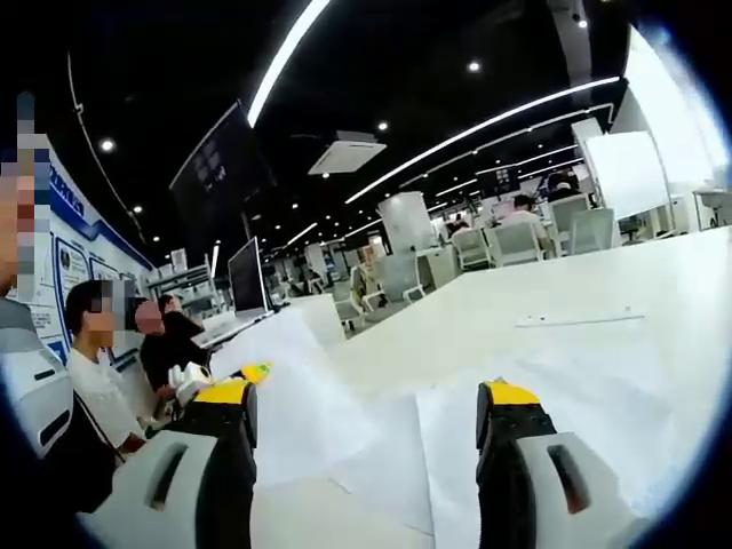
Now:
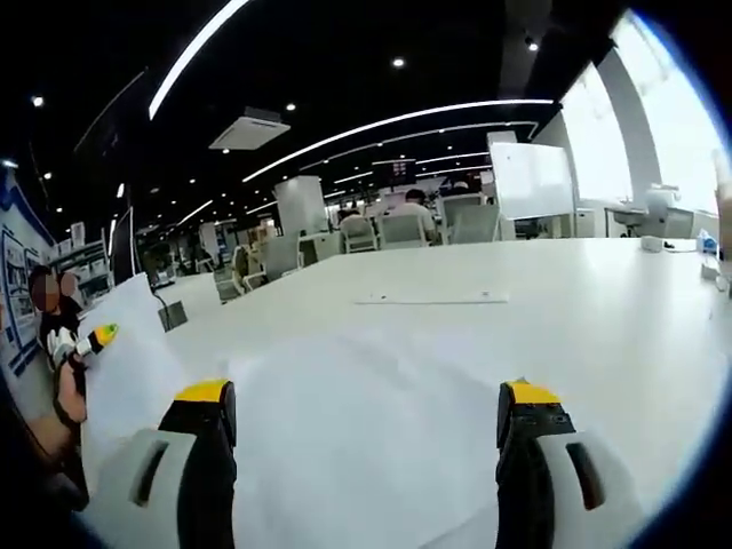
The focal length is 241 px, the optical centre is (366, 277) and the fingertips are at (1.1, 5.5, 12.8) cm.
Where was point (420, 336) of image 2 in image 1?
[588, 357]
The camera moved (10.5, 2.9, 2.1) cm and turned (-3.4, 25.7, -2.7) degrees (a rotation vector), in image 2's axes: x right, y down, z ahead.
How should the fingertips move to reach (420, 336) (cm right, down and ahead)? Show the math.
Same point in image 1: (588, 357)
Lens distortion: too large to triangulate
Depth ≈ 30.8 cm
Right of the camera ≈ 7.2 cm
Down from the camera ≈ 7.8 cm
Offset = (right, down, depth) - fingertips = (7.2, 7.8, 30.8) - (1.1, 5.5, 12.8) = (6.1, 2.3, 18.0) cm
Would the fingertips close on that exact spot? no
